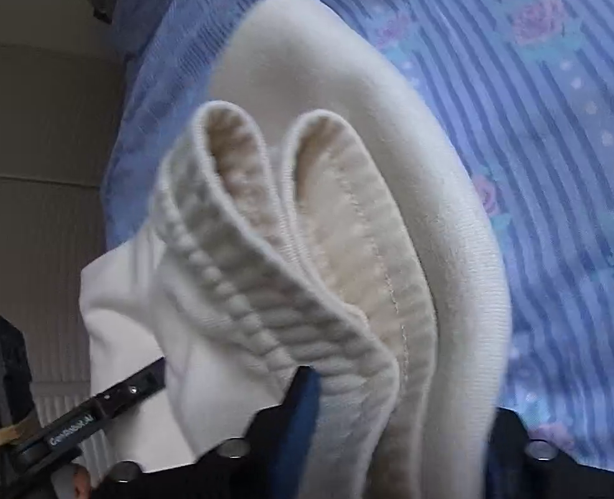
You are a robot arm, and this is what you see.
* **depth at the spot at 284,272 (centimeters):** 10.6
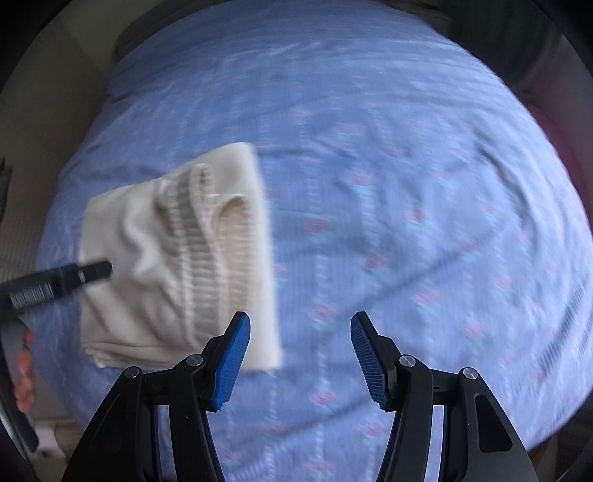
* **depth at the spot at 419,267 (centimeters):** 19.1
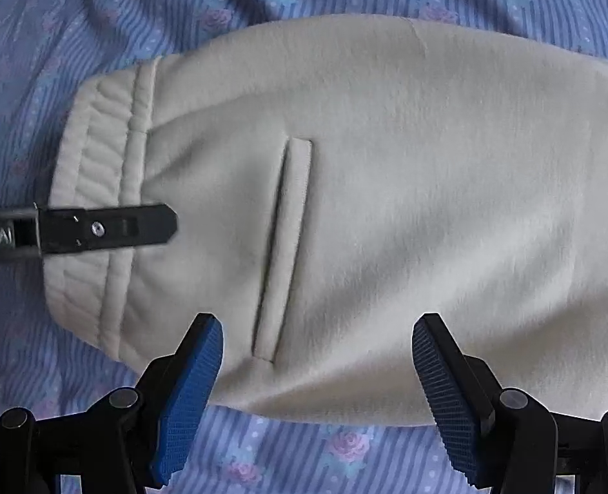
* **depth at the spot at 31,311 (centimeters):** 24.7
